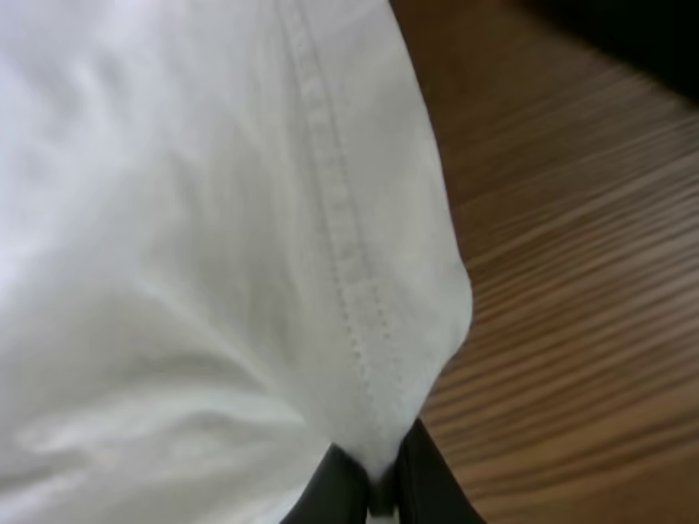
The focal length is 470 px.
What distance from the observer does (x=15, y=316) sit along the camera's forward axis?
0.786 ft

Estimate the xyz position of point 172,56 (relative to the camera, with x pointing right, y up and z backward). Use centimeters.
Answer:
(-7.0, 8.3, -19.5)

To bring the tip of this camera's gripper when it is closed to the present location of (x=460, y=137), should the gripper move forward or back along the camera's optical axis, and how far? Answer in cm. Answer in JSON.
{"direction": "forward", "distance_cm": 9.8}

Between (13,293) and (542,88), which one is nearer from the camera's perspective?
(542,88)

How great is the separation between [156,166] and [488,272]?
15.2 cm

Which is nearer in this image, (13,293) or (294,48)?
(294,48)

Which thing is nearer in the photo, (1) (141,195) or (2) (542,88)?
(2) (542,88)

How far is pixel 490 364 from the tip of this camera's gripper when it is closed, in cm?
14.3

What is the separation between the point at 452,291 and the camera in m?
0.213

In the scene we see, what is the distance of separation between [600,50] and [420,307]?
129 millimetres

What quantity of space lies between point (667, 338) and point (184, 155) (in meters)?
0.234

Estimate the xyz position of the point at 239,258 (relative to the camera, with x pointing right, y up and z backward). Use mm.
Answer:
(-48, 2, -216)

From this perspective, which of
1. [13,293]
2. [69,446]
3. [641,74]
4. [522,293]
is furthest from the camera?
[69,446]

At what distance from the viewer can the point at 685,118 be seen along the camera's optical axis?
18.0 cm

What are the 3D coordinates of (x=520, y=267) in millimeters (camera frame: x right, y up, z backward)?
(77, -2, -207)

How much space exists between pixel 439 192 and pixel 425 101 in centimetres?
3.8

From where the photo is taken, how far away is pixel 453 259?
8.20 inches

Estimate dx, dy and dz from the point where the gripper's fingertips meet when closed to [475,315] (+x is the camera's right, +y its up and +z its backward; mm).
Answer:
(51, 10, -122)

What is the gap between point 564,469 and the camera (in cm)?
23.8

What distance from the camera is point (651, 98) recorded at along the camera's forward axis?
179mm

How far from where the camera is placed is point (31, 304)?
0.777 ft

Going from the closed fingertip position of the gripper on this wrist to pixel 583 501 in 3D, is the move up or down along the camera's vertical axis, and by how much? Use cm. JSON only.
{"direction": "down", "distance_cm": 9.5}

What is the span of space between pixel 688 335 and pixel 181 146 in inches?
9.61

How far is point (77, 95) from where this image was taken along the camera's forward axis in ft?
0.669

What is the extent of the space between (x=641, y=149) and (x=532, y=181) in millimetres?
46

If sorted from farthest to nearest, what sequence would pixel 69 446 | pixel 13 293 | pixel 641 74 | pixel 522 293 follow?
pixel 69 446
pixel 13 293
pixel 522 293
pixel 641 74

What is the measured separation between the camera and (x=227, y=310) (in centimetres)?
22.4
